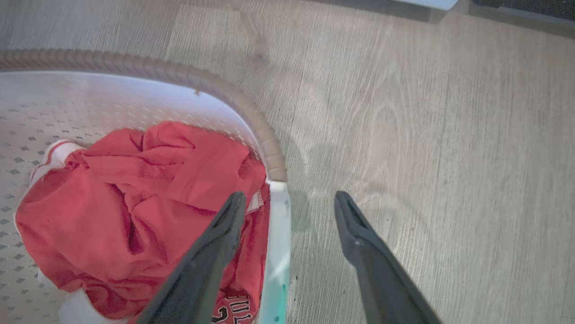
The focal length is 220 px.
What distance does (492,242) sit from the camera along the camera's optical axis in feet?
0.80

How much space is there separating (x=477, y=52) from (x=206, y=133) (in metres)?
0.34

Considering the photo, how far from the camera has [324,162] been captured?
26.4 cm

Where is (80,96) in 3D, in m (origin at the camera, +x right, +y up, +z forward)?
(-0.155, 0.048, 0.162)

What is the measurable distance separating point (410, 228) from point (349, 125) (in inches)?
5.44

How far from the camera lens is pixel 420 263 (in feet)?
0.80

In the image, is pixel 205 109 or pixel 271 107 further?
pixel 271 107

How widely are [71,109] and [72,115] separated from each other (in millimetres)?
13

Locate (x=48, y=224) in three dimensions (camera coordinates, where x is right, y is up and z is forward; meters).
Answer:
(-0.223, -0.060, 0.199)

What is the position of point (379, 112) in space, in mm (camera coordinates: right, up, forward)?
(115, 59, 268)

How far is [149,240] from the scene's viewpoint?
189mm

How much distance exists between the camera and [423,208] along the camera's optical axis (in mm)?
253

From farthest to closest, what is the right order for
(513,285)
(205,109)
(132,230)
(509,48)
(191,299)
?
(509,48), (513,285), (132,230), (205,109), (191,299)

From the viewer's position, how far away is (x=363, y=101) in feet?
0.89

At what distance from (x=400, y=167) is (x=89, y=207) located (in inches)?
12.76

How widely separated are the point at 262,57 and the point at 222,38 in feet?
0.20

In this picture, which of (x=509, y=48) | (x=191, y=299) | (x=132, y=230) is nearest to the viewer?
(x=191, y=299)

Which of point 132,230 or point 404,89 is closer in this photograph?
point 132,230

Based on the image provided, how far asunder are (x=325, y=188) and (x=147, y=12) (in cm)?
33.8

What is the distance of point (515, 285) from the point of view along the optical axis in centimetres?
23.5

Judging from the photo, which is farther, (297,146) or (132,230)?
(297,146)

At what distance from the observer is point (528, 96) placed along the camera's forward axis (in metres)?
0.26

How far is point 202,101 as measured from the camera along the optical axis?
0.487 ft
